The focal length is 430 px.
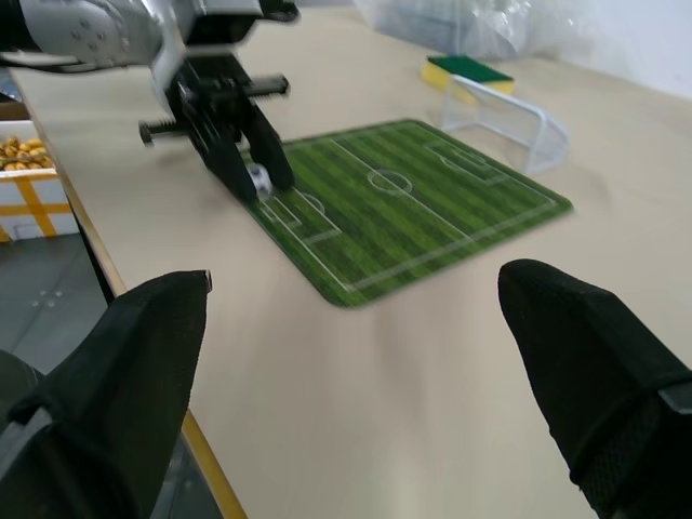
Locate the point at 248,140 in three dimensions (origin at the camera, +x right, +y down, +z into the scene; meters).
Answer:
(-0.069, -0.088, 0.318)

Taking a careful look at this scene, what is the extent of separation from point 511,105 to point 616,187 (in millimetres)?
121

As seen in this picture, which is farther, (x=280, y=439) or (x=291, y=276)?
(x=291, y=276)

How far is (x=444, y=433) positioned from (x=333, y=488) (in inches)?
2.08

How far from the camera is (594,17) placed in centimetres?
71.9

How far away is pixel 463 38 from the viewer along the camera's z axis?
0.696 m

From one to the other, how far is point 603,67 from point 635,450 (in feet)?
2.846

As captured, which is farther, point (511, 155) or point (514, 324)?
point (511, 155)

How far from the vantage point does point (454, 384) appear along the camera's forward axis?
0.200m

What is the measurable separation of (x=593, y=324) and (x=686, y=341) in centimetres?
22.4

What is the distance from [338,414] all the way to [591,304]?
0.134 metres

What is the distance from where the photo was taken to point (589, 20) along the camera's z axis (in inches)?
28.44

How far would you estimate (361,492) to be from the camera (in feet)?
0.520

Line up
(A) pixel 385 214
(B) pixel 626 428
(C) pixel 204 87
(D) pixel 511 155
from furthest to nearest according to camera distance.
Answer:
1. (D) pixel 511 155
2. (A) pixel 385 214
3. (C) pixel 204 87
4. (B) pixel 626 428

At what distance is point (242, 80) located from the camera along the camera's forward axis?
0.949ft

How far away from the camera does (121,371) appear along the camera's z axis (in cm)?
6.2

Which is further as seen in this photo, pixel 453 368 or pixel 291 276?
pixel 291 276

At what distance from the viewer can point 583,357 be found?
7.0 cm

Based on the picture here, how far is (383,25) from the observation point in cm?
80.6

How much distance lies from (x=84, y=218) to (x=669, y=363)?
1.014 feet

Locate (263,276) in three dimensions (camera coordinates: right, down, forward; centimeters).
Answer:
(-4.5, 1.1, 24.9)

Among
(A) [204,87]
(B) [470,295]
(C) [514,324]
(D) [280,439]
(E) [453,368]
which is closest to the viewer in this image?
(C) [514,324]

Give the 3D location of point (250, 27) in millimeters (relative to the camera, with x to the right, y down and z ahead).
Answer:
(-57, -147, 270)
